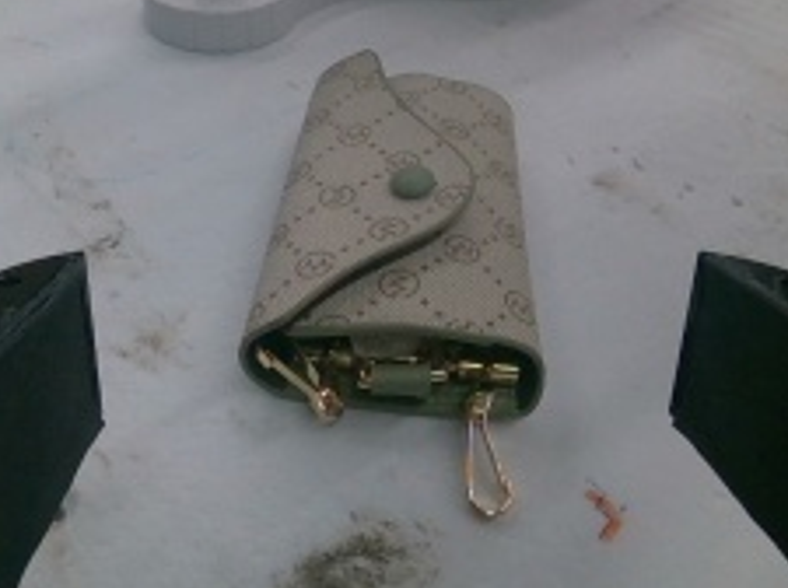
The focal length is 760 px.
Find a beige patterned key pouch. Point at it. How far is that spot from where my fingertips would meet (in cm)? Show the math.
Where the fingertips would meet: at (384, 337), depth ≈ 11.4 cm
Beige patterned key pouch: at (394, 306), depth ≈ 15.8 cm
Ahead = object depth - fingertip depth = 15.8 - 11.4 = 4.4 cm
Right of the fingertips ≈ 0.6 cm
Down from the fingertips ≈ -0.4 cm
Straight-line distance = √(ahead² + right² + down²) = √(4.4² + 0.6² + (-0.4)²) = 4.5 cm
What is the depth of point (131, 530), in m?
0.15
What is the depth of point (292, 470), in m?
0.16
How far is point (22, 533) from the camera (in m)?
0.08
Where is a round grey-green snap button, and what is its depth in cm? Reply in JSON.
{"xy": [415, 180], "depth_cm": 17.7}
